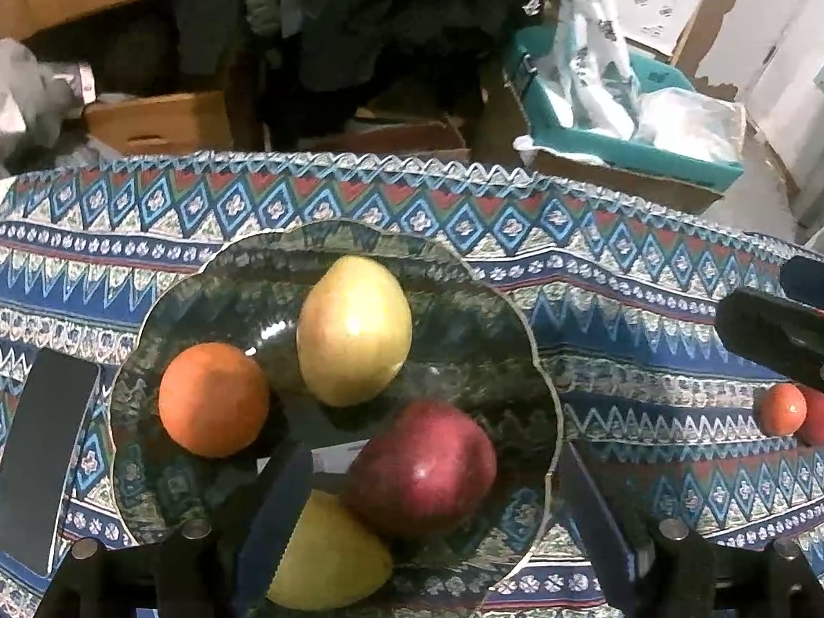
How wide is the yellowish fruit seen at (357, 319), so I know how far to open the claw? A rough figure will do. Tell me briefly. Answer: Approximately 6 centimeters.
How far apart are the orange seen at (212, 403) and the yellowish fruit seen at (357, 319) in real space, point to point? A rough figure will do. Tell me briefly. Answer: Around 9 centimeters, point to point.
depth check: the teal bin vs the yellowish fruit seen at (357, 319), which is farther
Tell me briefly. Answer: The teal bin is more distant.
